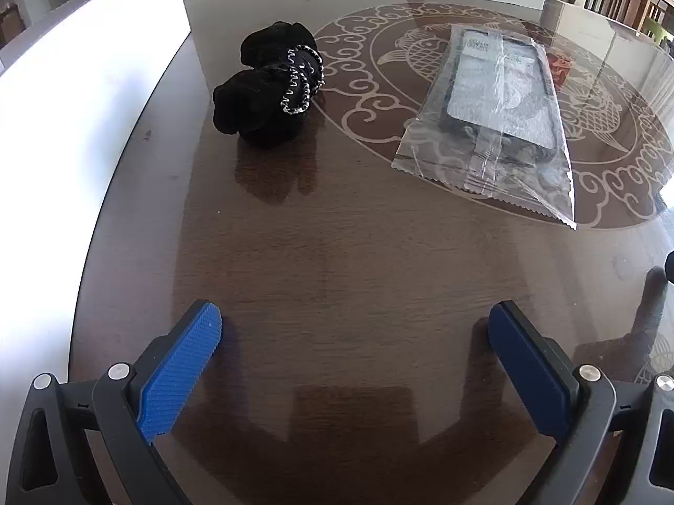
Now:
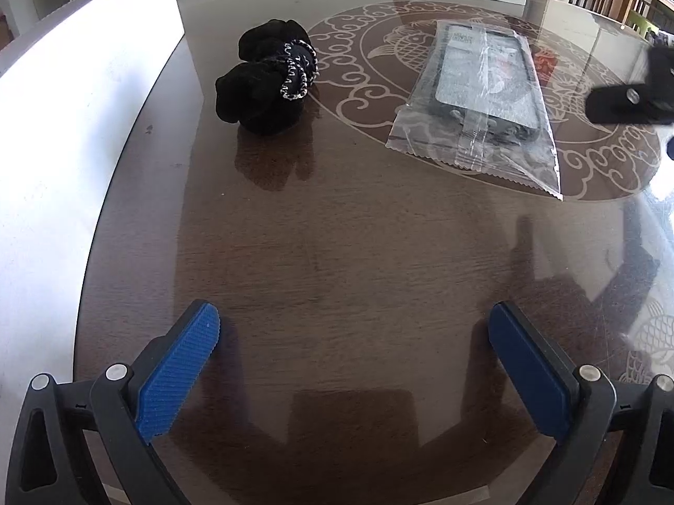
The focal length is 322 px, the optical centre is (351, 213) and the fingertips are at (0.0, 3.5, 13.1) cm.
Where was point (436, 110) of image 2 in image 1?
[447, 126]
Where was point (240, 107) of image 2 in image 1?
[237, 120]
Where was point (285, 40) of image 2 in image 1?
[289, 45]
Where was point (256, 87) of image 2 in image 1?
[254, 99]
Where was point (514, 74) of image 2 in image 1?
[531, 87]
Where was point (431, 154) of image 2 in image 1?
[439, 176]
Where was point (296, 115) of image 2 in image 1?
[298, 127]
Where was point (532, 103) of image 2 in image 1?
[549, 119]
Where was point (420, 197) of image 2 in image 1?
[425, 223]
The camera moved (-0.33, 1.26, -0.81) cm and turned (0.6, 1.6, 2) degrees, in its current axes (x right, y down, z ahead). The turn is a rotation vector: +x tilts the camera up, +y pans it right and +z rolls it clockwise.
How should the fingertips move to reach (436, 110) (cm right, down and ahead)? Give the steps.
Same point in image 1: (447, 126)
Lens distortion: too large to triangulate
Estimated depth ≈ 17.4 cm
Right of the camera ≈ 4.9 cm
Down from the camera ≈ -5.9 cm
From the fingertips = (right, down, depth) - fingertips = (4.9, -5.9, 17.4) - (0.0, 3.5, 13.1) = (4.9, -9.4, 4.3) cm
Would the fingertips close on that exact spot? no
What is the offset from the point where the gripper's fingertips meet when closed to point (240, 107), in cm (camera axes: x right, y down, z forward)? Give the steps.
Same point in image 1: (237, 120)
Lens distortion: too large to triangulate
Estimated depth ≈ 15.6 cm
Right of the camera ≈ -5.9 cm
Down from the camera ≈ -5.6 cm
From the fingertips = (right, down, depth) - fingertips = (-5.9, -5.6, 15.6) - (0.0, 3.5, 13.1) = (-5.9, -9.1, 2.5) cm
Would the fingertips close on that exact spot? no
